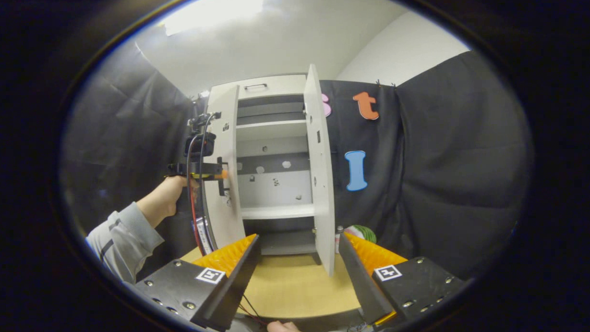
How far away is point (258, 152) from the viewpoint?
34.66 inches

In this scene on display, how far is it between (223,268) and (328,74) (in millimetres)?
2740

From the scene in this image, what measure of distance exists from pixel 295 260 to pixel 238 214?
0.537 m

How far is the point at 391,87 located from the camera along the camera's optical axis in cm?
99.0

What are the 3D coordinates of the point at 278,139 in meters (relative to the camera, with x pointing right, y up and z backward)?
(-0.100, 0.182, -0.902)

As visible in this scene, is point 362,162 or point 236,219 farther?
point 362,162

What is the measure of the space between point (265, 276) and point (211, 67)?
2450 millimetres

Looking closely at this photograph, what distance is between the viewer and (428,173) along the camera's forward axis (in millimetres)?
762

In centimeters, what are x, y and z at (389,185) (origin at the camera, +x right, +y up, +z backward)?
(70.5, -16.1, -99.2)

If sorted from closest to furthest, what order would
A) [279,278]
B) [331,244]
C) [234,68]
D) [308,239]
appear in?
[331,244] → [279,278] → [308,239] → [234,68]

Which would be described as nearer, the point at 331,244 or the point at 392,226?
the point at 331,244

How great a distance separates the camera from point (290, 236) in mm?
840

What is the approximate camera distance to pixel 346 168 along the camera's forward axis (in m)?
0.998

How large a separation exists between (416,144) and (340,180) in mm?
669

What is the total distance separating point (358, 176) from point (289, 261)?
0.758 m

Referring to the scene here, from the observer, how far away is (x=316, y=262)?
656 millimetres

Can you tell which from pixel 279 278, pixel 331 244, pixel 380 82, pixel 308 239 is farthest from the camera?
pixel 380 82

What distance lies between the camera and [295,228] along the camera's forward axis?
3.022 ft

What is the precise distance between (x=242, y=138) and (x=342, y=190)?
0.738m

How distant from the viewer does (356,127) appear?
100.4 cm

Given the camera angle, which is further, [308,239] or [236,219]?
[308,239]

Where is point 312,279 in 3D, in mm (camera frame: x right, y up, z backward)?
(74, -576, -512)

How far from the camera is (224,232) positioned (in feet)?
1.574
